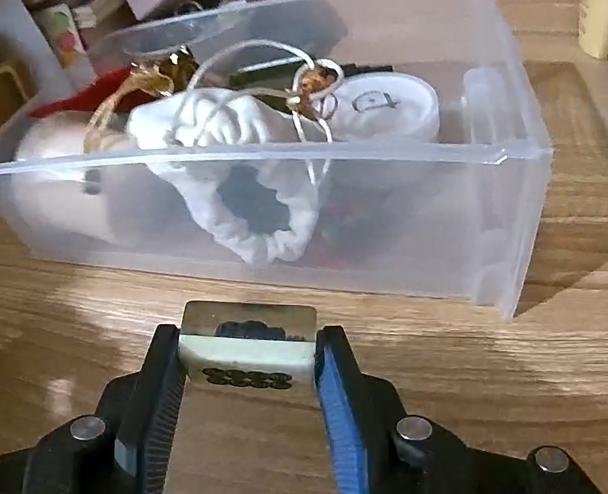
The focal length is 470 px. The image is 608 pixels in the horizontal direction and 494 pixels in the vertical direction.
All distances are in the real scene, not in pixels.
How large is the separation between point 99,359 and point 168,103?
0.388ft

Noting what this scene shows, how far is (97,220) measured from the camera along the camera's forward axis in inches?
7.68

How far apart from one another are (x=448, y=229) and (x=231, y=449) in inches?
4.10

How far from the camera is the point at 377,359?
168 mm

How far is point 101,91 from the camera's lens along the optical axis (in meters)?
0.212

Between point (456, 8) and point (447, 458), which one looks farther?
point (456, 8)

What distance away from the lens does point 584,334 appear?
154mm

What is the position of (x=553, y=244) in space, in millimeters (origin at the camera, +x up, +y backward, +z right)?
(0, -186, 111)

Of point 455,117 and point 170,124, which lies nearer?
point 170,124

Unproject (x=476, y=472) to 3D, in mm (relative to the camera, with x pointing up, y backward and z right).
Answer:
(-37, -67, 29)

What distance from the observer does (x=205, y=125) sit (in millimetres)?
169

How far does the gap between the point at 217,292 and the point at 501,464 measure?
0.499 feet

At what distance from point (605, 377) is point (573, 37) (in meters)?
0.296

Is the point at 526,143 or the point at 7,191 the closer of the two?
the point at 526,143

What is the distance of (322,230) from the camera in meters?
0.162

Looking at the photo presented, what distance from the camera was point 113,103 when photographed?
0.669 feet

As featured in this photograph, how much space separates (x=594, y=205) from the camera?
7.68 inches

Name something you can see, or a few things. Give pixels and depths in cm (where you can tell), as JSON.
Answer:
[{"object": "clear plastic bin", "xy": [518, 192]}, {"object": "small pale block", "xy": [248, 355], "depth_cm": 10.9}, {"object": "white drawstring pouch", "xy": [190, 124], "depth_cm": 17.2}]
